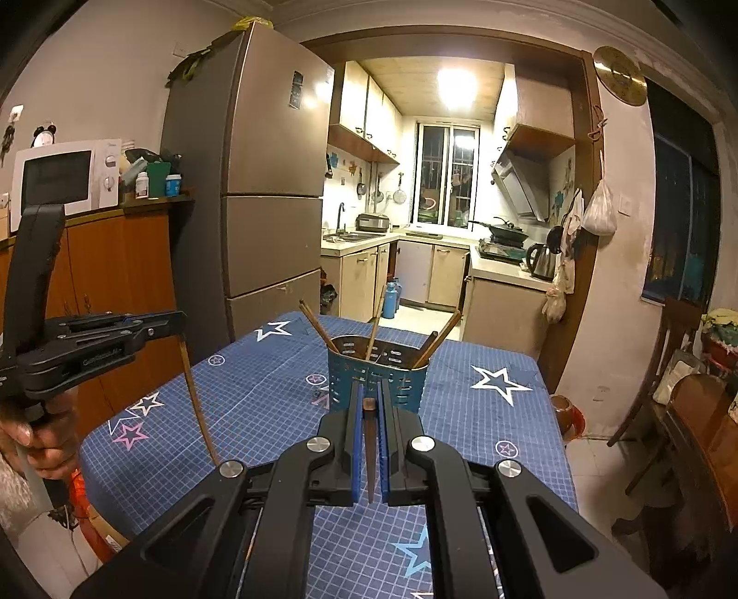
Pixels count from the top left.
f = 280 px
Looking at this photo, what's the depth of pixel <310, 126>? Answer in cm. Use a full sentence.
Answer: The depth of pixel <310, 126> is 100.8 cm.
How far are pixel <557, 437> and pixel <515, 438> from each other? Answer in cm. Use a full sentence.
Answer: The vector from pixel <557, 437> to pixel <515, 438> has a length of 9.3 cm.
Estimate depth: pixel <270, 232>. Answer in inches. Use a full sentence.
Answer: From where the picture was taken, pixel <270, 232> is about 39.0 in away.
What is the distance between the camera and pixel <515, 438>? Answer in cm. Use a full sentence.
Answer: Relative to the camera, pixel <515, 438> sits at a depth of 41.7 cm.
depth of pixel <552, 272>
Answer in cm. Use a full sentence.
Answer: The estimated depth of pixel <552, 272> from the camera is 140.1 cm.
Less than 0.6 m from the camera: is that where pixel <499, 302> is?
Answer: No
